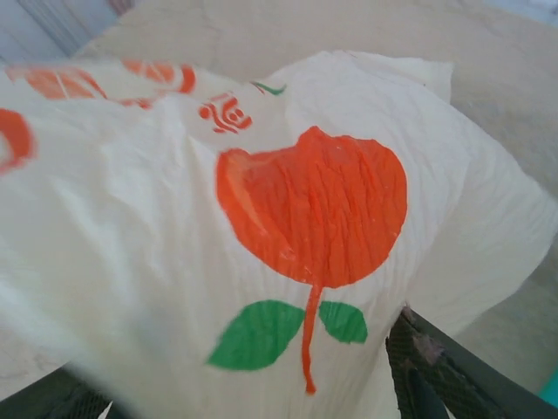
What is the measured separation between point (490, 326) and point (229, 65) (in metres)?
0.373

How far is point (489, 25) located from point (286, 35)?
22.2 centimetres

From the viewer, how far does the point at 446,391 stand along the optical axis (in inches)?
2.44

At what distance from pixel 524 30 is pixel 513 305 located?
28.5 centimetres

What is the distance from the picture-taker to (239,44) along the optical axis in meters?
0.426

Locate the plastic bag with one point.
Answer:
(305, 218)

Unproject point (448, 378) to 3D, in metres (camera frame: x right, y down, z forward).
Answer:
(0.031, 0.031, 0.061)

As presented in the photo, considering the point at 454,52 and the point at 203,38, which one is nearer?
the point at 454,52

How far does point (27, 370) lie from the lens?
30.9 cm

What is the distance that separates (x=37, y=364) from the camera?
0.310 m

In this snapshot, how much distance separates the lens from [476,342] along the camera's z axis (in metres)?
0.249

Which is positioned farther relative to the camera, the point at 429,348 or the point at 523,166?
the point at 523,166

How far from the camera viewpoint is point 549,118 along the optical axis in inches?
12.06

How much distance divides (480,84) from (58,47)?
592 mm

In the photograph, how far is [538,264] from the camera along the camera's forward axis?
0.849ft

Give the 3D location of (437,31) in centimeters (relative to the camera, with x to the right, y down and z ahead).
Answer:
(17.5, -19.2, 37.2)

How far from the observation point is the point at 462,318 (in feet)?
0.834

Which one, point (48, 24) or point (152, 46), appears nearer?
point (152, 46)
